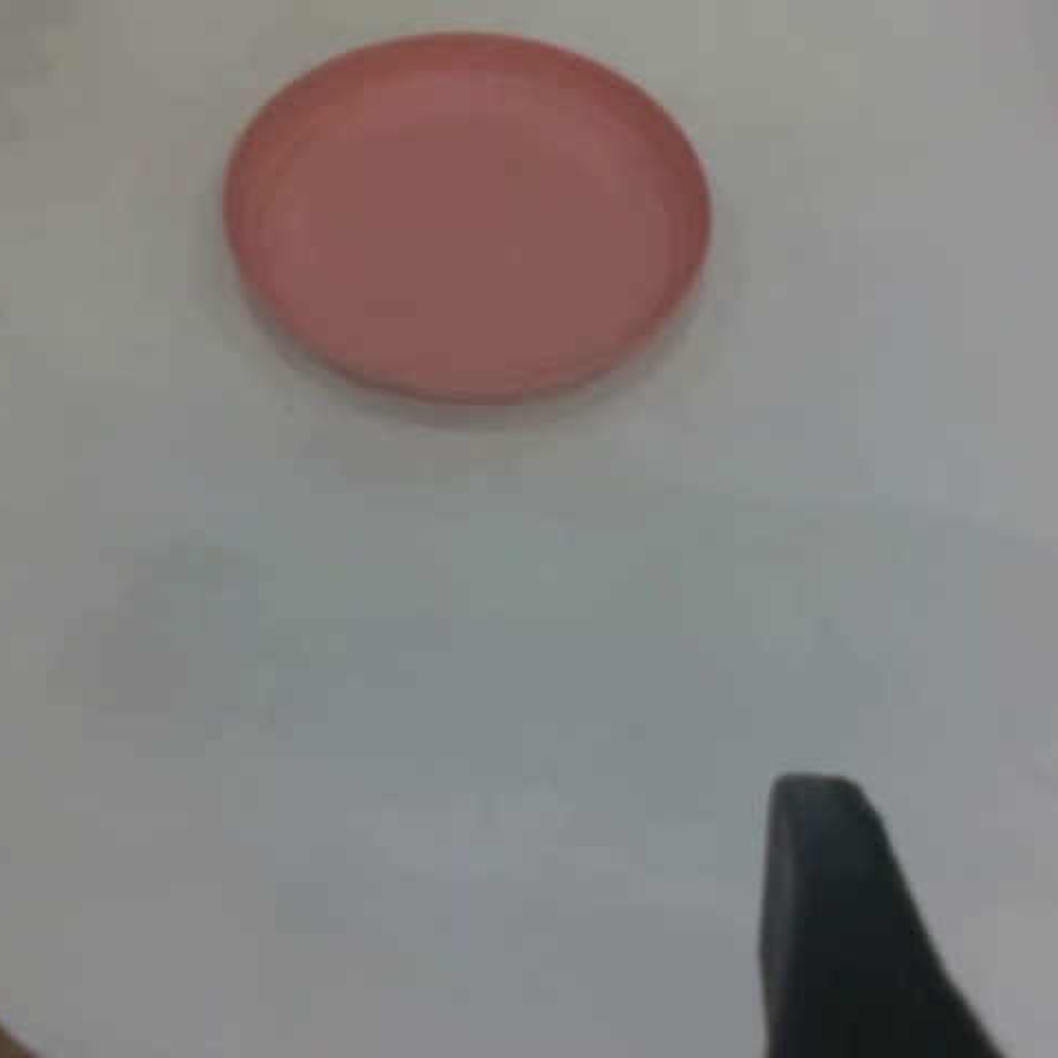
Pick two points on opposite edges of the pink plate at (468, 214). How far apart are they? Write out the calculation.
Actual size ~ 20.3 cm
Opposite edges: (225, 217), (708, 217)
Size in pixels = 708 - 225 = 483 px
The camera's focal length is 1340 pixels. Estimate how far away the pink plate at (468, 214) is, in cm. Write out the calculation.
Depth = focal length * actual size / size in pixels = 1340 * 20.3 / 483 = 56.3 cm
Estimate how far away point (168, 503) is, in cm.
50.4
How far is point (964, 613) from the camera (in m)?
0.490
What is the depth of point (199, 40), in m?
0.636
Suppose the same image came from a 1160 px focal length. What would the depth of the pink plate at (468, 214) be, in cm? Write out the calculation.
Depth = focal length * actual size / size in pixels = 1160 * 20.3 / 483 = 48.8 cm
